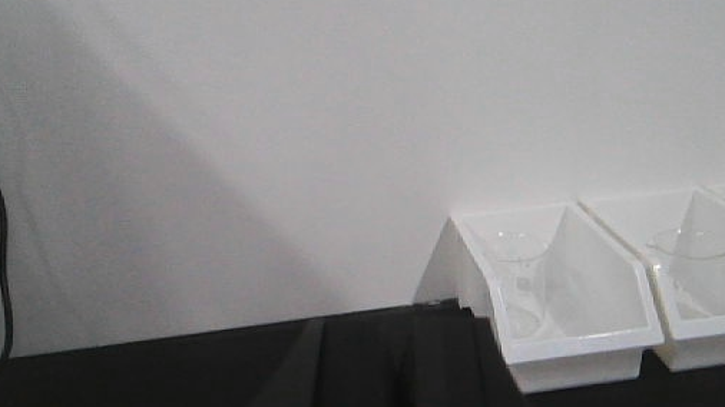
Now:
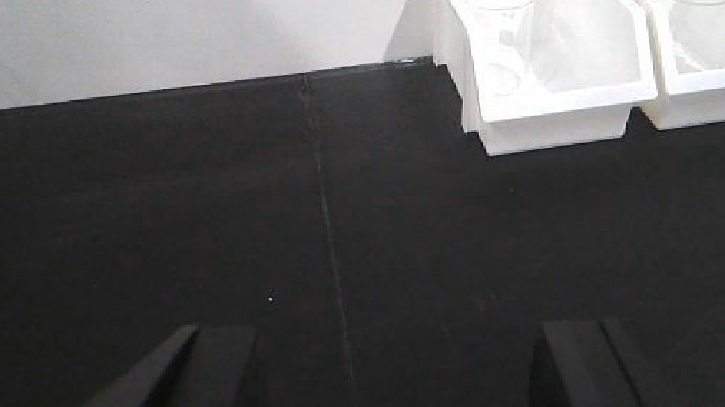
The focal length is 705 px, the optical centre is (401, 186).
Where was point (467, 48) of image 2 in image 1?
[487, 293]
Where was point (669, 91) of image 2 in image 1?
[675, 336]
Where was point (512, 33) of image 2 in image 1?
[528, 281]
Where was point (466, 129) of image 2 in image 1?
hidden
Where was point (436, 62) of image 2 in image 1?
[460, 304]
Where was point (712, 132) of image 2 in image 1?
[722, 375]
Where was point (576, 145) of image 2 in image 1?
[595, 386]
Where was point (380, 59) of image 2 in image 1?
[410, 301]
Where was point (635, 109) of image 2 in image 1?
[647, 351]
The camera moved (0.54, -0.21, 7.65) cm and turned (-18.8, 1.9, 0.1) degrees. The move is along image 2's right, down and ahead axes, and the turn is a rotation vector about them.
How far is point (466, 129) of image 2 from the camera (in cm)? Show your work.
Match in image 1: hidden, so can't triangulate
Depth ≈ 66.5 cm
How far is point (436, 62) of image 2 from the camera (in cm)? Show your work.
Match in image 1: (460, 304)
Lens distortion: small
Without the rotation = (460, 304) rotated by (18.8, -1.9, -0.1) degrees = (436, 70)
Shift in y = 70 - 62 = 8 px, too small to triangulate
Depth ≈ 77.9 cm
